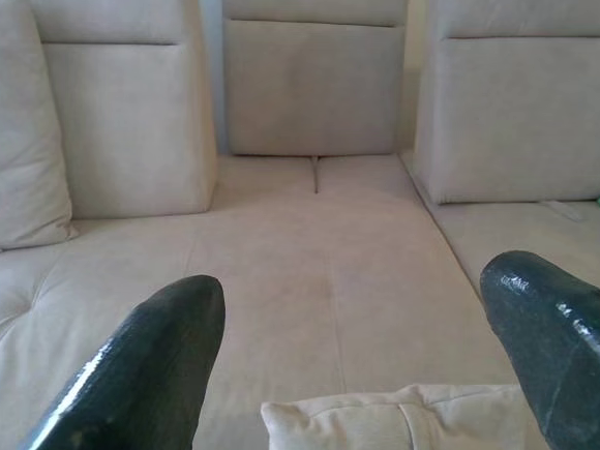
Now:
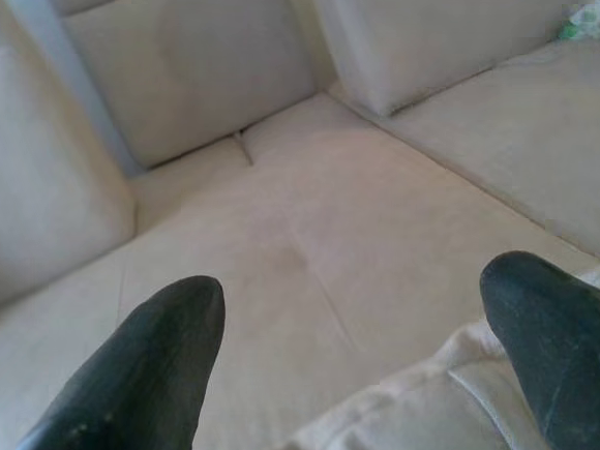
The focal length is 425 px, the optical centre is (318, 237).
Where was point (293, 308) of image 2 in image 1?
[312, 322]
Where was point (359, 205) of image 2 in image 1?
[386, 267]
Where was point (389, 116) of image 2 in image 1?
[438, 204]
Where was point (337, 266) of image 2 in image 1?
[353, 306]
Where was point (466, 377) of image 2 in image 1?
[407, 410]
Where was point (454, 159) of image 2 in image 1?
[470, 263]
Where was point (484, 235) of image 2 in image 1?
[463, 331]
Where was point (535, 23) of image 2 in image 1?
[581, 182]
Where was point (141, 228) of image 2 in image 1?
[215, 204]
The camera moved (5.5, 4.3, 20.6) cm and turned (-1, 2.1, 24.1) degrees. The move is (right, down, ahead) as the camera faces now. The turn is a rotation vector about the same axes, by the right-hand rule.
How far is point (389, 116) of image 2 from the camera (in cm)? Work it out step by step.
In image 1: (438, 204)
Lens distortion: small
Without the rotation = (438, 204) rotated by (1, -2.1, -24.1) degrees = (397, 154)
Shift in y = 154 − 116 = 38 px
Pixels from centre = 154 − 237 = -83 px
Depth = (focal length × move down − pixels from centre × move ahead) / shift = (425 × 4.3 − (-83) × 20.6) / 38 = (1827.5 − (-1709.8)) / 38 = 3537.3 / 38 = 93.1 cm
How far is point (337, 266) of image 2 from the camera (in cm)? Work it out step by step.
In image 1: (353, 306)
Lens distortion: small
Without the rotation = (353, 306) rotated by (1, -2.1, -24.1) degrees = (361, 281)
Shift in x = 361 − 337 = 24 px
Pixels from centre = 361 − 318 = 43 px
Depth = (focal length × move right − pixels from centre × move ahead) / shift = (425 × 5.5 − 43 × 20.6) / 24 = (2337.5 − 885.8) / 24 = 1451.7 / 24 = 60.5 cm
